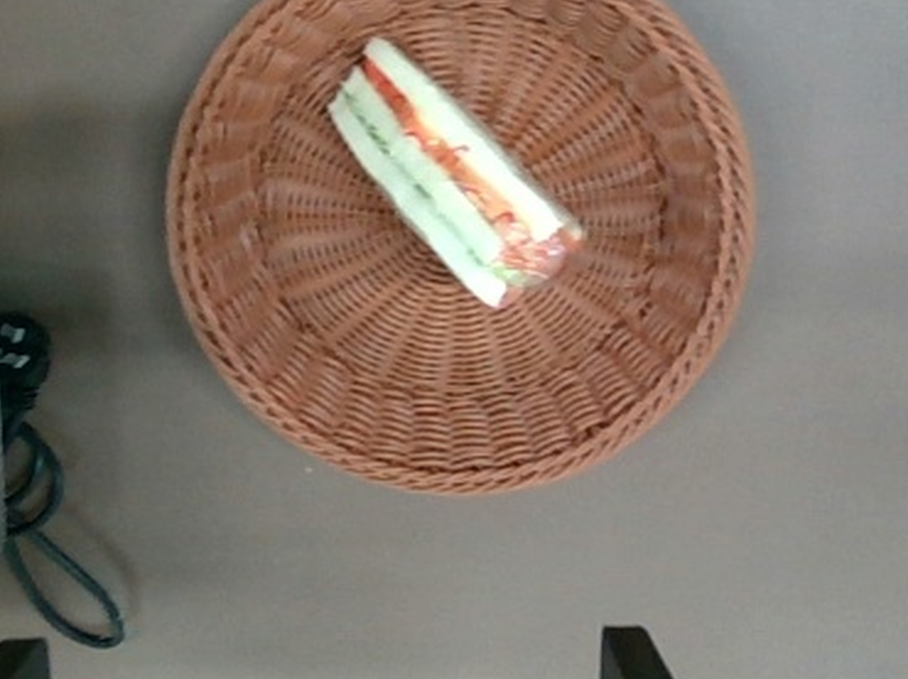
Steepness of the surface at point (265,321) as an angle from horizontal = 54 deg
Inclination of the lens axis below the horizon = 69 deg
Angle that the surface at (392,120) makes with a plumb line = 42 deg
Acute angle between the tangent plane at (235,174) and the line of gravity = 33 deg
